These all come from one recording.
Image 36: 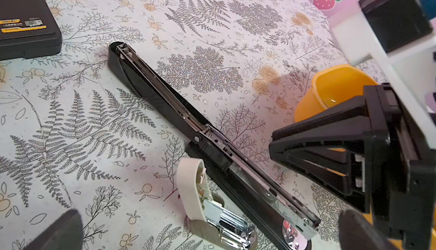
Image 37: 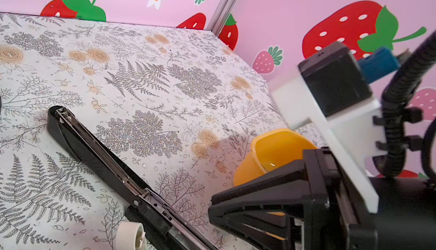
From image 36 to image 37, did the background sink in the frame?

yes

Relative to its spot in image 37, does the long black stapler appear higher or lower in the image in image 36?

higher

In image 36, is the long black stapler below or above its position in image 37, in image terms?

above

